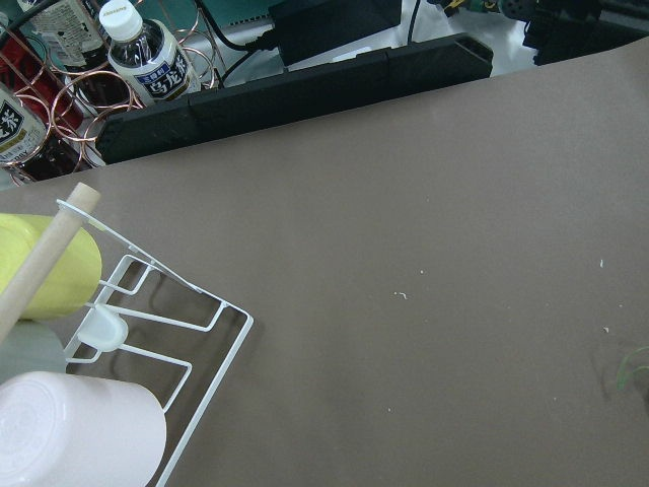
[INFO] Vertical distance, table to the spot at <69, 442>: 15 cm
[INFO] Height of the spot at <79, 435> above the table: 15 cm
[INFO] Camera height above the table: 39 cm
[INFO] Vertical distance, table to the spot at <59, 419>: 16 cm
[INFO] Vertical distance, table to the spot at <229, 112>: 3 cm
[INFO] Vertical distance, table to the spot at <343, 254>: 0 cm
